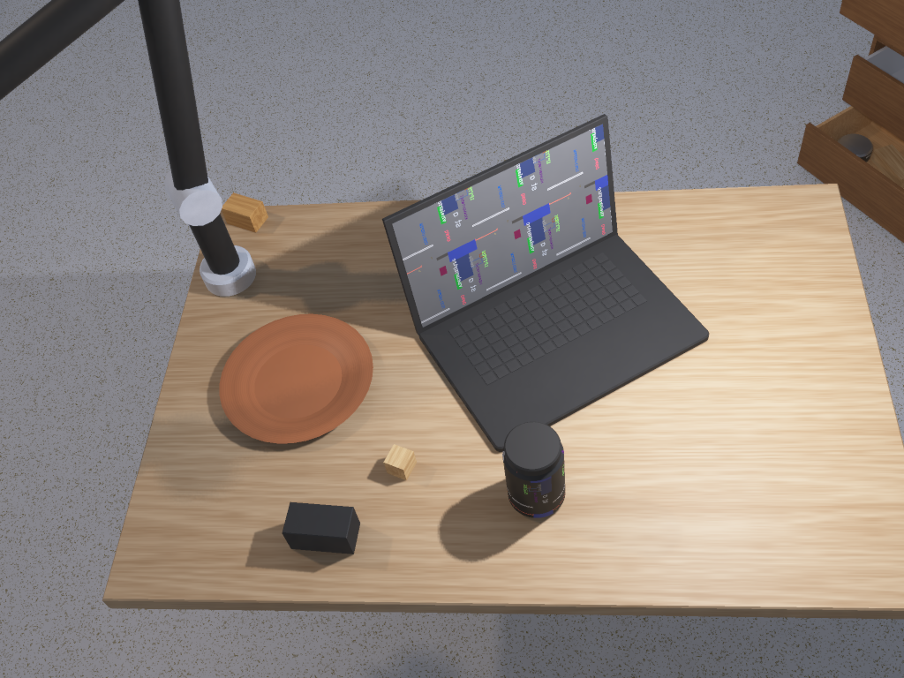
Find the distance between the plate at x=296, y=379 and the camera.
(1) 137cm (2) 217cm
1
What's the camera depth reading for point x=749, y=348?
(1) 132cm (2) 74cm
1
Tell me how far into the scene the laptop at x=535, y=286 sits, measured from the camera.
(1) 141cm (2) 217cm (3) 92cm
1
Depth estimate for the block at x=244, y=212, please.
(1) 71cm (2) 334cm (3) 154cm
3
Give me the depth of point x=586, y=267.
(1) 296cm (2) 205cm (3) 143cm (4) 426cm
3
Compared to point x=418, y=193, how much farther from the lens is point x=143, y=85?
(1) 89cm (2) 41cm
2
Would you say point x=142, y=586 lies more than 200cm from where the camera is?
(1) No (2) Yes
1
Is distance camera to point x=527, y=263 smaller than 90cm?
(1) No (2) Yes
1
